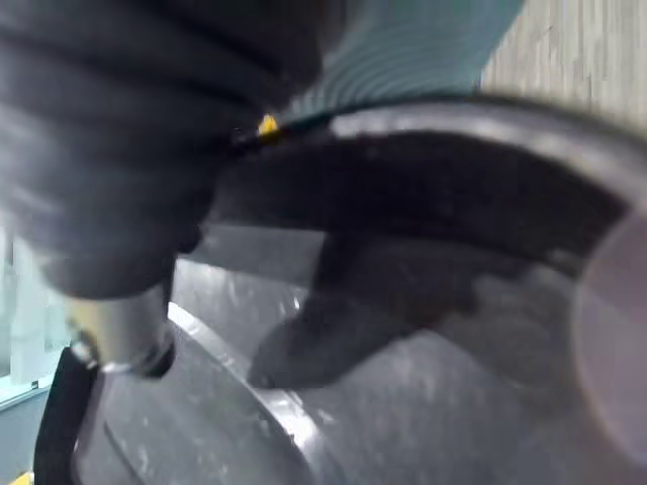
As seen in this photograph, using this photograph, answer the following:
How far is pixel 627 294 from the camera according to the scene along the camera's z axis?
4.63 inches

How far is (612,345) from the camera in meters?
0.12

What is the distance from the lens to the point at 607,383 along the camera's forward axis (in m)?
0.13

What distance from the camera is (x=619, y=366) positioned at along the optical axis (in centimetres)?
12.2

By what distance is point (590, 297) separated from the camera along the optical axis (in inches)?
5.10

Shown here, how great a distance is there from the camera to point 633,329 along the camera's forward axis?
12.3 centimetres

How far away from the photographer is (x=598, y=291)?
127 mm
